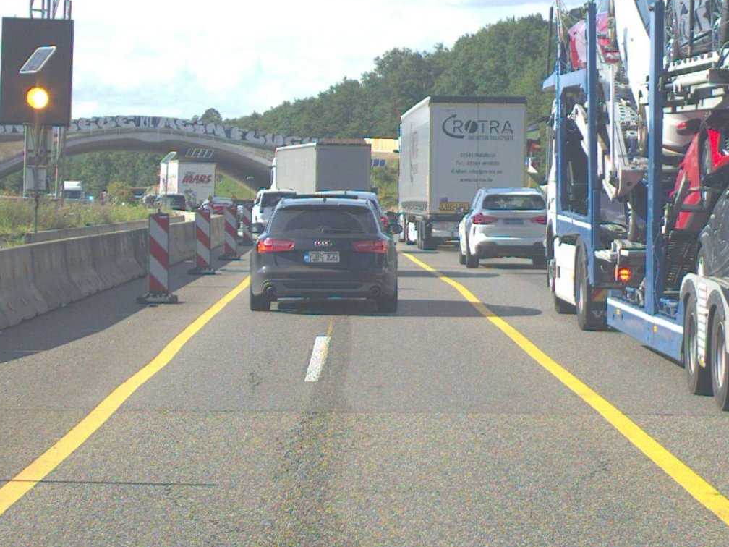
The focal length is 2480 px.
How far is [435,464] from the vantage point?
1394 centimetres

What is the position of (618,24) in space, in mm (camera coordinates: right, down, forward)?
(2657, -2578, 25851)

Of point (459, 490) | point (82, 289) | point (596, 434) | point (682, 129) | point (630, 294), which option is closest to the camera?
point (459, 490)

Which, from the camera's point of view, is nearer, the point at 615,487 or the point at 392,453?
the point at 615,487

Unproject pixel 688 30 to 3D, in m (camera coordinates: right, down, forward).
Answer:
(2.71, -2.02, 20.66)

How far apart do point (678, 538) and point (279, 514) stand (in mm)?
1918

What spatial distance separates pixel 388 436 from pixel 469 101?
4931cm

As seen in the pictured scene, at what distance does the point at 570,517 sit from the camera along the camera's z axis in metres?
11.6

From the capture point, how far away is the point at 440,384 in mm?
19431

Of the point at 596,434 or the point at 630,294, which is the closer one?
the point at 596,434

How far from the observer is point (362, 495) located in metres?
12.5

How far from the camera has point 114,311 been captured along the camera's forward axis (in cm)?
2989

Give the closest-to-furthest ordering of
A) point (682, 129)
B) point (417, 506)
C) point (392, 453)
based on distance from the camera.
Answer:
point (417, 506), point (392, 453), point (682, 129)

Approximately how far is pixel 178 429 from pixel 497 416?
7.85 ft

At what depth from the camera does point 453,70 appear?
64.2 meters

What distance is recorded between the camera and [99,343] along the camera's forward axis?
24108 mm

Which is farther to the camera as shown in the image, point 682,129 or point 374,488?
point 682,129

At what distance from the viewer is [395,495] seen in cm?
1252

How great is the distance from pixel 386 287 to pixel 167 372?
9867mm

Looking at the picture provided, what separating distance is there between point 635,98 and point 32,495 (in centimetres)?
1432

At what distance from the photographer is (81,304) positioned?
30955 mm

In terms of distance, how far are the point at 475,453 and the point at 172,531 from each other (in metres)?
3.74

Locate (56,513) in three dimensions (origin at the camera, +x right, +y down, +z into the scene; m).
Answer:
(-1.44, 1.11, 11.66)
